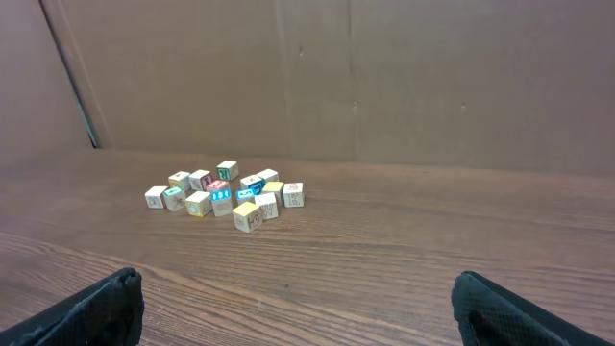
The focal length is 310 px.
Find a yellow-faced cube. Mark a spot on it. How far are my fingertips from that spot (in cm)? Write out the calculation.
Where the fingertips would meet: at (304, 286), depth: about 9.5 cm
Yellow-faced cube: at (199, 201), depth: about 50.2 cm
Forward = object depth - fingertip depth = 50.2 - 9.5 = 40.7 cm
Right of the fingertips: about -16.9 cm
Down from the fingertips: about 1.3 cm
Distance = sqrt(forward^2 + right^2 + down^2) = sqrt(40.7^2 + (-16.9)^2 + 1.3^2) = 44.1 cm
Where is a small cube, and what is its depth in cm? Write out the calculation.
Pixel: (246, 212)
Edges: (235, 223), (260, 211)
Apparent size = sqrt((260 - 235)^2 + (223 - 211)^2) = 28 px
Real size: about 4.0 cm
Distance from the camera = focal length * real size / apparent size = 310 * 4.0 / 28 = 44.3 cm
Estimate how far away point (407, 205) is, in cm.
47.8
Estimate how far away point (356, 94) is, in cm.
59.8
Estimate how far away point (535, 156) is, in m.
0.523
